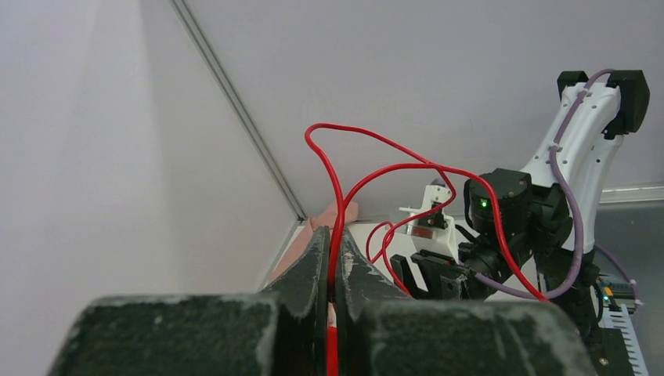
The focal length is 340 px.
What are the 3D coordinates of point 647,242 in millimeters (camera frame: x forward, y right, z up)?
(673, 623, -107)

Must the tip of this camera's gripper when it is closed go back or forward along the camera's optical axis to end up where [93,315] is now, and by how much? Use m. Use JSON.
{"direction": "back", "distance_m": 0.116}

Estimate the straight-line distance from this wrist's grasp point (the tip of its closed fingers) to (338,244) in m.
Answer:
0.032

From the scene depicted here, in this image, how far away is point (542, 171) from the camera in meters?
0.428

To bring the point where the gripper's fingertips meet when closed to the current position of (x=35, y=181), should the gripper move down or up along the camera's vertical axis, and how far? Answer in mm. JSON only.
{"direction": "up", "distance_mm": 32}

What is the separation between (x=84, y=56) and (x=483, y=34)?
2.606 ft

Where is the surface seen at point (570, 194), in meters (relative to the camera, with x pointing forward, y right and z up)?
(0.401, 0.278, -0.007)

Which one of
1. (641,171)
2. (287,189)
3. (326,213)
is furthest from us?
(287,189)

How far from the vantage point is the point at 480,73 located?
735mm

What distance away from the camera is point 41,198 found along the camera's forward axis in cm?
57.5

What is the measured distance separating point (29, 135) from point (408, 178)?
2.735 feet

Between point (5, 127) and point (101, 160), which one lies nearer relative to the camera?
point (5, 127)

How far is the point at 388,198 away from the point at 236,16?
64.6 centimetres

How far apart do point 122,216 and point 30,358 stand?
0.878ft

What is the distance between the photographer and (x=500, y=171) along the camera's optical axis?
366 millimetres

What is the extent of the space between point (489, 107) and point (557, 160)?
1.266ft

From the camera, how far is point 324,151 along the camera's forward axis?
1013mm

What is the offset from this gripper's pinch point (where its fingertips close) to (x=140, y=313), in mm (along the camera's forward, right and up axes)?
(-116, -17, 6)

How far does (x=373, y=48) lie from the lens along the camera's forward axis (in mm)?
773

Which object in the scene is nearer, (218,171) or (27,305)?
(27,305)

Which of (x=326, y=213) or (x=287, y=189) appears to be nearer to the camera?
(x=326, y=213)

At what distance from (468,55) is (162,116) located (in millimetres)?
703

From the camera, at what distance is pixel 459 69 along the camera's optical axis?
2.438ft

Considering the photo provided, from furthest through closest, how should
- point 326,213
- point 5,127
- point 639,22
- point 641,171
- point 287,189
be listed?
point 287,189, point 326,213, point 641,171, point 639,22, point 5,127

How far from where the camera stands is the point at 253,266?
100.3cm

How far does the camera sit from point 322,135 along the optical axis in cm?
97.8

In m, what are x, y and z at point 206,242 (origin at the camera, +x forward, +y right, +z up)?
(0.865, -0.336, -0.137)
